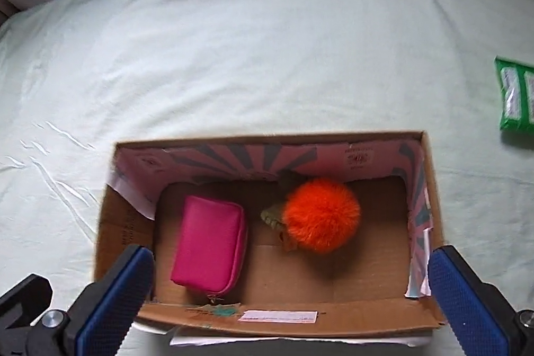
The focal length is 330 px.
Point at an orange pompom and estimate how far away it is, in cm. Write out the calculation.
Position in the image: (321, 215)
Opposite edges: (290, 239), (352, 191)
Size in pixels = sqrt((352 - 290)^2 + (239 - 191)^2) = 78 px
Actual size ≈ 7.4 cm
Distance = focal length * actual size / size in pixels = 330 * 7.4 / 78 = 31.3 cm
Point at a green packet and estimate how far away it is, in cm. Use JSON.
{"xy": [520, 102], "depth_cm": 32.6}
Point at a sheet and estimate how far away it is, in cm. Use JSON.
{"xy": [288, 33], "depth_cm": 46.4}
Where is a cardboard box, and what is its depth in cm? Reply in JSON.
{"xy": [124, 224], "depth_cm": 31.9}
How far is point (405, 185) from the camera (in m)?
0.34
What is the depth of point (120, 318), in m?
0.08
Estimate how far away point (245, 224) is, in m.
0.34
